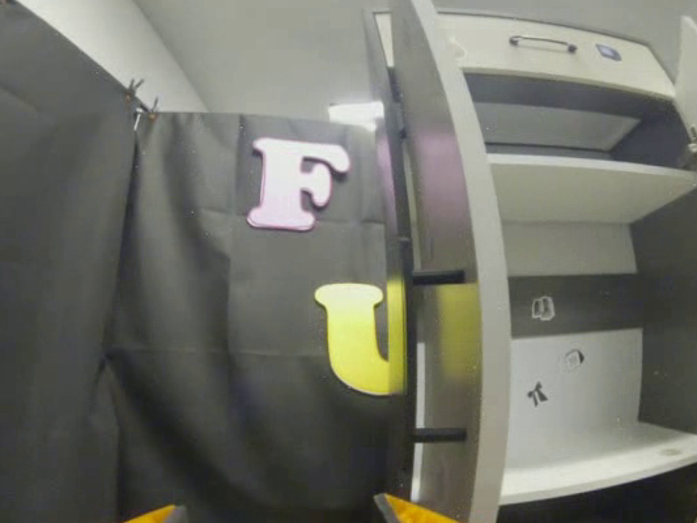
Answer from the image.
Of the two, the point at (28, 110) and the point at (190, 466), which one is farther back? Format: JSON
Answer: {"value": "point at (190, 466)"}
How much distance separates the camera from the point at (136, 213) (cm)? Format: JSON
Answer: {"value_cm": 100.8}
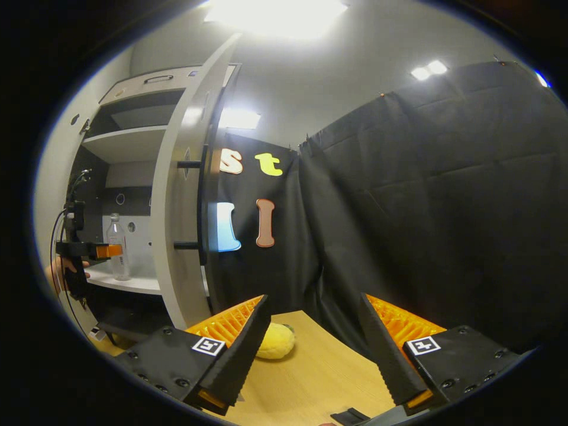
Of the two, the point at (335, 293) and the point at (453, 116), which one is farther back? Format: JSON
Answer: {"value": "point at (335, 293)"}
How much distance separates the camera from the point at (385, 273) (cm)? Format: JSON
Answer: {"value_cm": 76.2}
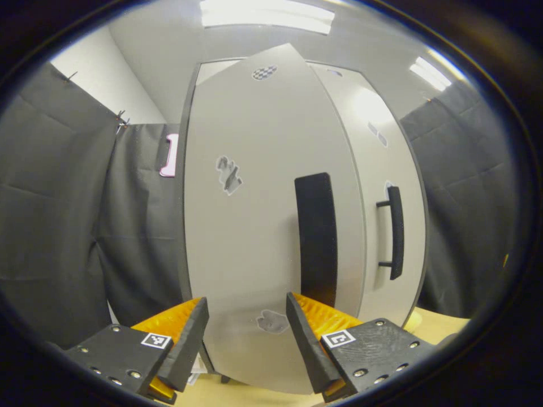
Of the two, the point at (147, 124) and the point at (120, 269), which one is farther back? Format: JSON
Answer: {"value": "point at (147, 124)"}
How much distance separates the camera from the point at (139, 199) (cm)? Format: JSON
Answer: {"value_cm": 74.2}
